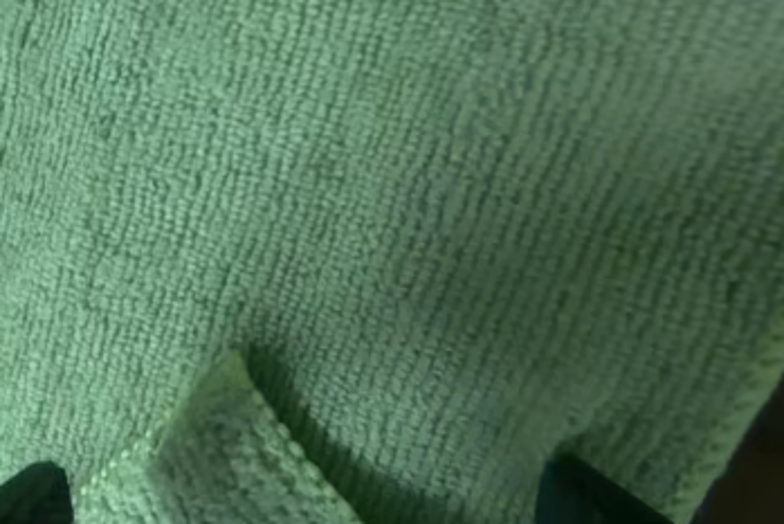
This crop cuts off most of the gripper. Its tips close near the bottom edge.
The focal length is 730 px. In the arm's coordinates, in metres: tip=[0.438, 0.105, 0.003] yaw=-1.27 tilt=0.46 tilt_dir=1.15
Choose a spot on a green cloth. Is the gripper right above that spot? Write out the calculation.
Green cloth: at (425, 120)
Where the gripper would land: (324, 478)
Gap right in the image ~ 0.013 m
Gap up in the image ~ 0.050 m
Image right, in the arm's axes = (cos(yaw), sin(yaw)) = (cos(-1.27), sin(-1.27)) = (0.296, -0.955)
Image up, in the arm's axes = (-sin(yaw), cos(yaw)) = (0.955, 0.296)
Move = gap right * image right + gap up * image up = 0.013 * (0.296, -0.955) + 0.050 * (0.955, 0.296) = (0.052, 0.002) m
Target = tip + move = (0.438, 0.105) + (0.052, 0.002) = (0.490, 0.107) m
Distance to move = sqrt(0.052**2 + 0.002**2) = 0.052 m
Lined up (within 0.02 m)? 0.052 >= 0.02, so no
